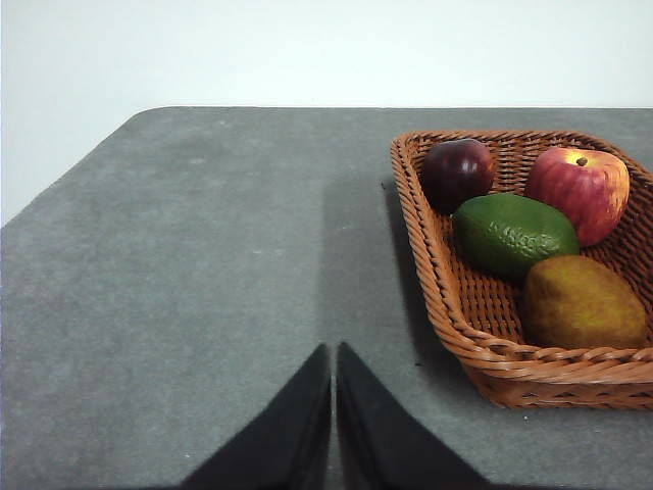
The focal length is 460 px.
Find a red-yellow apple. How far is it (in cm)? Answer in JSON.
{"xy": [579, 190], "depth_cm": 32.5}
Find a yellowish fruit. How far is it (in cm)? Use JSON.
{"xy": [585, 303], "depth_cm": 23.9}
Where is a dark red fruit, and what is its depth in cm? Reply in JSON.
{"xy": [456, 173], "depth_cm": 37.4}
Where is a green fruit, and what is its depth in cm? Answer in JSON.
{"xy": [512, 234], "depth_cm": 30.0}
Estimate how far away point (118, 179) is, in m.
0.486
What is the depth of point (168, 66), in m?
0.665
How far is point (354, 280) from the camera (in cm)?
34.3
